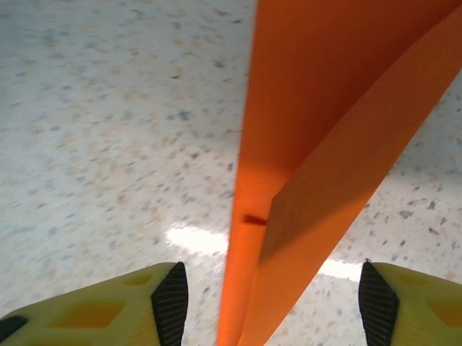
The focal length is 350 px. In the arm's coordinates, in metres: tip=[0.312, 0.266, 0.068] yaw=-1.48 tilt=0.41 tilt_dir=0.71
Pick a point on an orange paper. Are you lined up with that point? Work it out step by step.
Orange paper: pixel (367, 30)
Where the gripper would land: (303, 219)
Error right in the picture ≈ 0.023 m
Error up in the picture ≈ 0.072 m
Picture right, in the arm's axes = (cos(yaw), sin(yaw)) = (cos(-1.48), sin(-1.48)) = (0.091, -0.996)
Picture up, in the arm's axes = (-sin(yaw), cos(yaw)) = (0.996, 0.091)
Move = error right · picture right + error up · picture up = 0.023 · (0.091, -0.996) + 0.072 · (0.996, 0.091) = (0.074, -0.016) m
Target = tip + move = (0.312, 0.266) + (0.074, -0.016) = (0.386, 0.250) m
Distance to move = √(0.074² + (-0.016)²) = 0.076 m
Lined up (within 0.02 m)? 0.076 ≥ 0.02, so no
